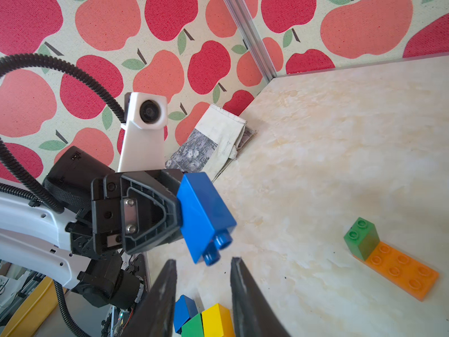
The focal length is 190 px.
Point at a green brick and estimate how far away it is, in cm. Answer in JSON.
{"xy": [362, 237], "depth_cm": 21.0}
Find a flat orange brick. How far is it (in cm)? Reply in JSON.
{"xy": [399, 268], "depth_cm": 20.5}
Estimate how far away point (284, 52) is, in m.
0.656
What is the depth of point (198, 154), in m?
0.593
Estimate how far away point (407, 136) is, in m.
0.296
